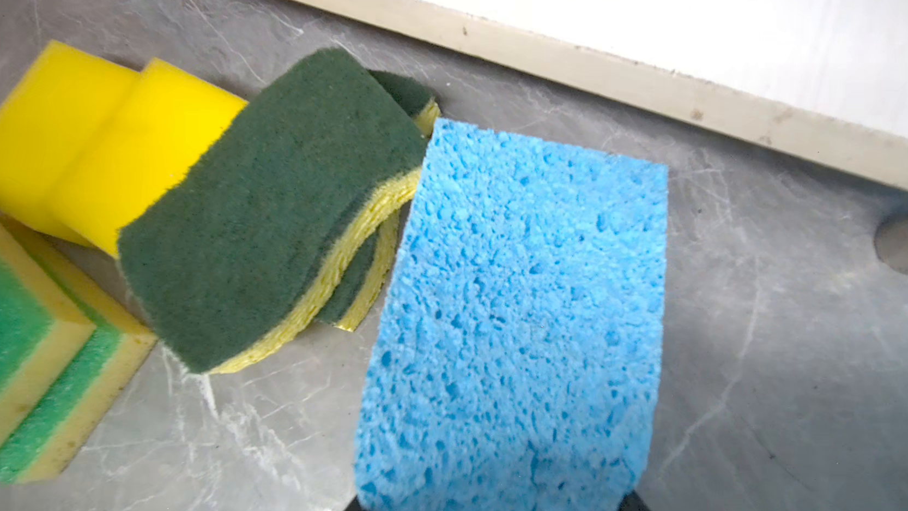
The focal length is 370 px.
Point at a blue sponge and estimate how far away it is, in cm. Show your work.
Position in the image: (506, 426)
Endpoints: (371, 359), (656, 392)
Size in pixels = √((656 - 371)² + (392 - 359)²) = 287 px
Physical size ≈ 7.4 cm
Depth = focal length × physical size / size in pixels = 370 × 7.4 / 287 = 9.5 cm
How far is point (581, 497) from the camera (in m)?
0.09
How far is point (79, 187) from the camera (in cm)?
16.8
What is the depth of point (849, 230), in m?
0.16
